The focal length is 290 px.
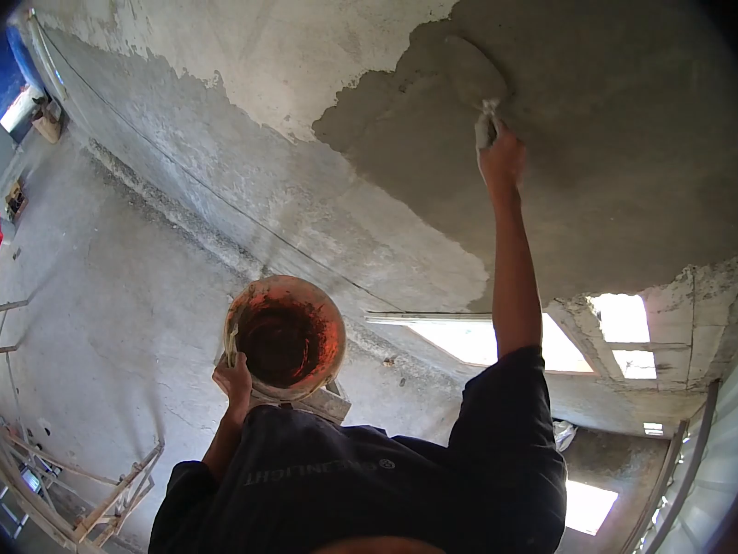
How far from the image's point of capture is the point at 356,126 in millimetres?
592

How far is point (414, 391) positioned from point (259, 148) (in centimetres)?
289.4

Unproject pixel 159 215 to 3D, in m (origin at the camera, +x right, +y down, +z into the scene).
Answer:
(-1.972, -0.585, 2.110)

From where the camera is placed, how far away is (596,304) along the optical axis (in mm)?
729

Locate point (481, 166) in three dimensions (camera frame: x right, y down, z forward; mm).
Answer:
(166, -160, 372)

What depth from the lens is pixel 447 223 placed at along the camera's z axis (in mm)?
766

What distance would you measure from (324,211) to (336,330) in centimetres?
51.8

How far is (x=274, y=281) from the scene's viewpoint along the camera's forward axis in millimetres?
654

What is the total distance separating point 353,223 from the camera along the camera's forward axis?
1.034 metres

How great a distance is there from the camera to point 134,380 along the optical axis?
1.805 meters

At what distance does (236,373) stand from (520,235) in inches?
22.05

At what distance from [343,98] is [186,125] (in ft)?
2.615

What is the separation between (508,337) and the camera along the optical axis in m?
0.374

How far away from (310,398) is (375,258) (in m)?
0.648

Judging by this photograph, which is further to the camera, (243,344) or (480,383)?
(243,344)

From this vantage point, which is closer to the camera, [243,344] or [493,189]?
[493,189]

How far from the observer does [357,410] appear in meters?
2.711

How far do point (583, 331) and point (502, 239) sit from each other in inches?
33.94

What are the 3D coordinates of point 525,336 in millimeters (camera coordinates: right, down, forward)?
(225, 84, 357)

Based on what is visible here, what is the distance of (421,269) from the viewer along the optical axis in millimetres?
1104
